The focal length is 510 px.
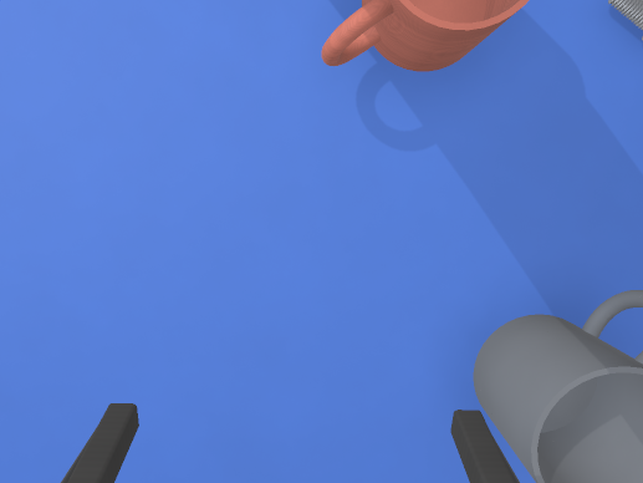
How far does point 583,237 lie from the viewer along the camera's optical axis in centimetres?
32.9

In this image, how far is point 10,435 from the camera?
0.34m

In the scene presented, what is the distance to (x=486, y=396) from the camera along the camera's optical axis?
1.027ft

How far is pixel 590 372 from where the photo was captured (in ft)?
0.80

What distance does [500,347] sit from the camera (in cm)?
31.5

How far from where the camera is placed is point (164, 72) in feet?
1.03

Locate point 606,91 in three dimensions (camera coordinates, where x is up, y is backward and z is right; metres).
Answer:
(0.093, -0.318, 0.176)

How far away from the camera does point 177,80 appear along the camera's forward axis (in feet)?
1.03

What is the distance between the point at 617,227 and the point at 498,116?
10.5 centimetres

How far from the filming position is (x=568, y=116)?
320 mm

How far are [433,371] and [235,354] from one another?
0.435 feet

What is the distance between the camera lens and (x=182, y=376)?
0.34 metres

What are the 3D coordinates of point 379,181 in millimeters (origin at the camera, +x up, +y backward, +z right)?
(38, -324, 37)

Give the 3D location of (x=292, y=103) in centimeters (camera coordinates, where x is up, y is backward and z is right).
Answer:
(8.6, -31.8, -1.8)

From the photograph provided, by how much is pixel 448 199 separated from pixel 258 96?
13.7cm
